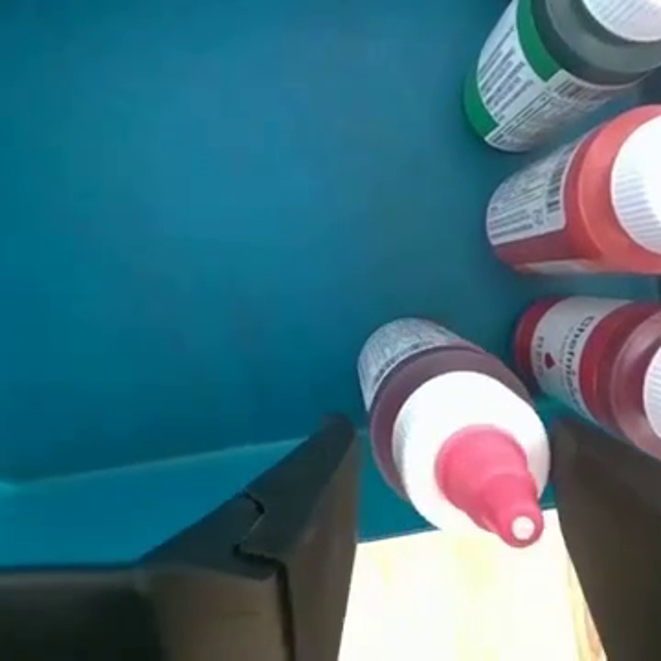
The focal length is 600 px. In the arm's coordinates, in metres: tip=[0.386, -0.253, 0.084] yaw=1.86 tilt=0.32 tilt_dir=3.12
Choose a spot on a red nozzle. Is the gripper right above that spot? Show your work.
Red nozzle: pixel (483, 474)
Where the gripper would land: (456, 436)
Offset right in the picture ≈ 0.000 m
Offset up in the picture ≈ 0.000 m
Picture right, in the arm's axes = (cos(yaw), sin(yaw)) = (cos(1.86), sin(1.86)) = (-0.285, 0.958)
Picture up, in the arm's axes = (-sin(yaw), cos(yaw)) = (-0.958, -0.285)
Move = offset right × picture right + offset up × picture up = 0.000 × (-0.285, 0.958) + 0.000 × (-0.958, -0.285) = (0.000, 0.000) m
Goal = tip + move = (0.386, -0.253) + (0.000, 0.000) = (0.386, -0.253) m
Distance to move = √(0.000² + 0.000²) = 0.000 m
Lined up (within 0.02 m)? 0.000 < 0.02, so yes
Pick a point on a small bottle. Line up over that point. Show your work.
Small bottle: pixel (456, 428)
Where the gripper would land: (456, 436)
Offset right in the picture ≈ -0.002 m
Offset up in the picture ≈ 0.005 m
Picture right, in the arm's axes = (cos(yaw), sin(yaw)) = (cos(1.86), sin(1.86)) = (-0.285, 0.958)
Picture up, in the arm's axes = (-sin(yaw), cos(yaw)) = (-0.958, -0.285)
Move = offset right × picture right + offset up × picture up = -0.002 × (-0.285, 0.958) + 0.005 × (-0.958, -0.285) = (-0.004, -0.003) m
Goal = tip + move = (0.386, -0.253) + (-0.004, -0.003) = (0.382, -0.256) m
Distance to move = √((-0.004)² + (-0.003)²) = 0.005 m
Lined up to begin with (within 0.02 m)? 0.005 < 0.02, so yes
